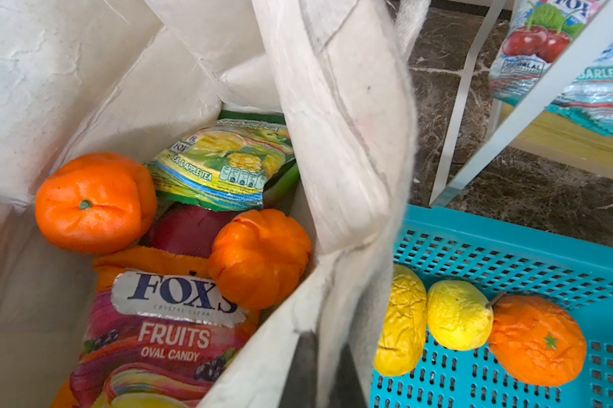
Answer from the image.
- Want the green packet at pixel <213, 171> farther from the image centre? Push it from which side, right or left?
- Right.
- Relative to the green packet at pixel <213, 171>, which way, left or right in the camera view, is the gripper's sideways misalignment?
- Right.
